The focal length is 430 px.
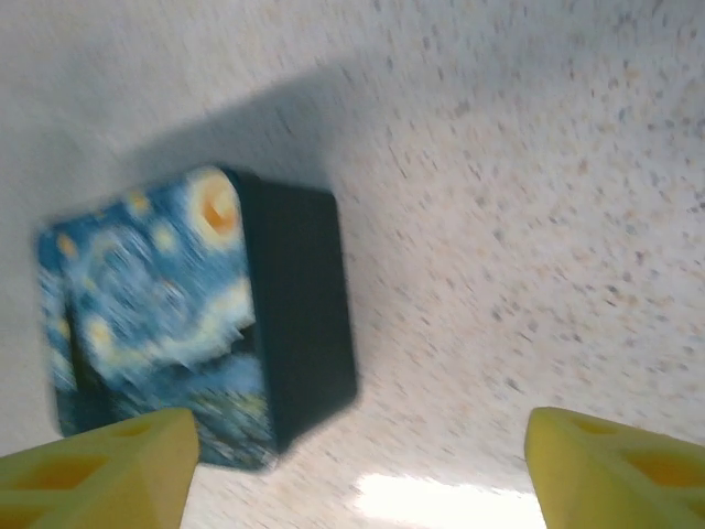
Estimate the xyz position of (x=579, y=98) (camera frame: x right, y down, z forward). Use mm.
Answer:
(93, -70, 176)

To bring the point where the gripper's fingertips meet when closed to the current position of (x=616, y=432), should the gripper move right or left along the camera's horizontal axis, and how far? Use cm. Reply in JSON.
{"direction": "right", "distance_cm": 4.5}

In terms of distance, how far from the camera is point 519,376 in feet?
0.636

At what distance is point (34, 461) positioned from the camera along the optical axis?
69 mm

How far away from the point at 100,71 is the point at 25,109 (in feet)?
0.405

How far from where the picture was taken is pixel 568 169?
0.180 meters

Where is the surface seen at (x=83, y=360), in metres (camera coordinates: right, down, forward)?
(-0.150, 0.051, 0.236)

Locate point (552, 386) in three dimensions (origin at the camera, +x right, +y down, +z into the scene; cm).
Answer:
(8.7, 5.1, 18.7)

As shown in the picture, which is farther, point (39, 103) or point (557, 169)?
point (39, 103)

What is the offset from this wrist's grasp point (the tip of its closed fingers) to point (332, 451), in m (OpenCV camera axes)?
(-0.014, 0.070, 0.154)

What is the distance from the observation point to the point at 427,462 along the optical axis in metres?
0.218

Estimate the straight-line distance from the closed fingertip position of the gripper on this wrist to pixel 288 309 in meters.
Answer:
0.100

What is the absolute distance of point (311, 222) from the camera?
8.34 inches

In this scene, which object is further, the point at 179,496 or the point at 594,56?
the point at 594,56

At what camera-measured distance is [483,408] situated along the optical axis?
0.665ft

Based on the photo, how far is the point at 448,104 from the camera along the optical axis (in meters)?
0.204

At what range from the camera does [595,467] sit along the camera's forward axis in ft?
0.219

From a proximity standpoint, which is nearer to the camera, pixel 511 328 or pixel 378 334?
pixel 511 328

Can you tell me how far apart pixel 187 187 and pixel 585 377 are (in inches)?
7.38

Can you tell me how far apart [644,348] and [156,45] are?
34.7 centimetres

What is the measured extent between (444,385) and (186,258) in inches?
5.31

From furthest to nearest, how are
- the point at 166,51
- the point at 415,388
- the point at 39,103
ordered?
the point at 39,103
the point at 166,51
the point at 415,388

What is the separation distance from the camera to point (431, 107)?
0.208m

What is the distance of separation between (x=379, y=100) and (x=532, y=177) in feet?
0.286

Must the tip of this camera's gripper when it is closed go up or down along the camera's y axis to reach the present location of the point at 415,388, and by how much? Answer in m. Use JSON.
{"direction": "down", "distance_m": 0.026}

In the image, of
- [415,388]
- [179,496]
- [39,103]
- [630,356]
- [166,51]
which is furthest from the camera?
[39,103]

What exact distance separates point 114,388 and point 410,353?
155mm
